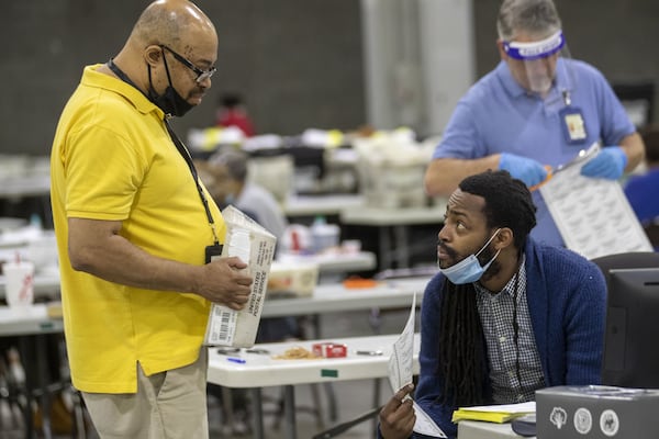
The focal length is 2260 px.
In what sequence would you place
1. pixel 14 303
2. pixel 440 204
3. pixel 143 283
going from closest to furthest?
1. pixel 143 283
2. pixel 14 303
3. pixel 440 204

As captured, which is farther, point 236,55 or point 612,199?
point 236,55

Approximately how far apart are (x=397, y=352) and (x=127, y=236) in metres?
0.72

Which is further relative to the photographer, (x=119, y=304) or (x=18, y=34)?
(x=18, y=34)

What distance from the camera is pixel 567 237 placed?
23.4 ft

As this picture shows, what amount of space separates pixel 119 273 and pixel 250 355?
1.82 metres

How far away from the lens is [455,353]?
17.9 ft

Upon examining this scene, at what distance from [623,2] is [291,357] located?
85.7ft

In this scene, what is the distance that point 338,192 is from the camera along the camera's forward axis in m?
18.9

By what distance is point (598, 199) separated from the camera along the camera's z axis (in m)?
7.36

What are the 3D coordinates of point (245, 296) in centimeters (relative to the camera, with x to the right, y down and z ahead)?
(-20, 18, 526)

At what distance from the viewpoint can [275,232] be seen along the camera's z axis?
12.2 metres

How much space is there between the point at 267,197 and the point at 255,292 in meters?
7.22

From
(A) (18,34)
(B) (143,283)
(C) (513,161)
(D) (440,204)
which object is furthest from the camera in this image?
(A) (18,34)

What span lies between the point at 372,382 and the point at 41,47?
18.0 m

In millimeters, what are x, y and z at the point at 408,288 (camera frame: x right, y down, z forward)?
(325, 284, 9368)

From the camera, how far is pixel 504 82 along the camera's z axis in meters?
7.35

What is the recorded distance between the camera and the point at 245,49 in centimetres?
3119

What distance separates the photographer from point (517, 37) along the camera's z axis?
7219 mm

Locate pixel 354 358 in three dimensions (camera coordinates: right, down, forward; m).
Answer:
(0.07, 0.40, 6.57)

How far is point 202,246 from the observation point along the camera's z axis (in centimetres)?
529

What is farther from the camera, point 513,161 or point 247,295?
point 513,161

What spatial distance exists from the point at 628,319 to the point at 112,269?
1278 millimetres
